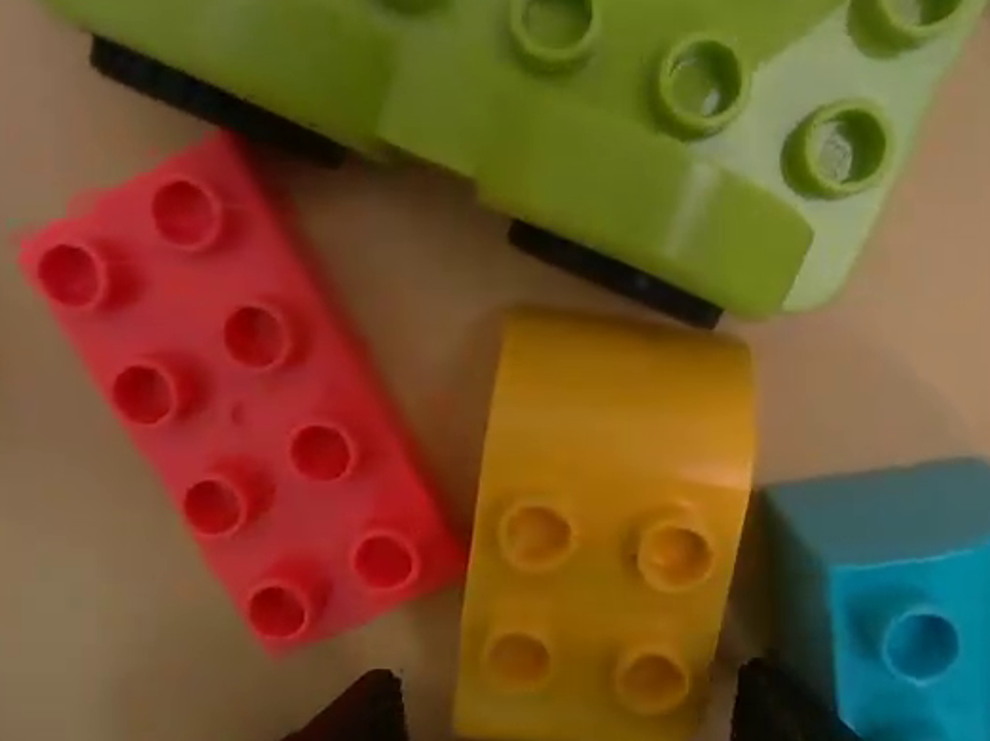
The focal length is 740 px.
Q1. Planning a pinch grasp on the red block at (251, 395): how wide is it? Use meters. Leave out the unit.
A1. 0.032

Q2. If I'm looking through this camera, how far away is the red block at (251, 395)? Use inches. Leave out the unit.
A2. 3.7

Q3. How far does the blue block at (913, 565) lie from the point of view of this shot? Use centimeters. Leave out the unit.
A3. 8.5

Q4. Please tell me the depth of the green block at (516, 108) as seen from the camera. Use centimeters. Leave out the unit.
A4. 7.5

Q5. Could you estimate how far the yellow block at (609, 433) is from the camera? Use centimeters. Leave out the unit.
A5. 8.6

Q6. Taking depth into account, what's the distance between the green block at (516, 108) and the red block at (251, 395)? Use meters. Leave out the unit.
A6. 0.049

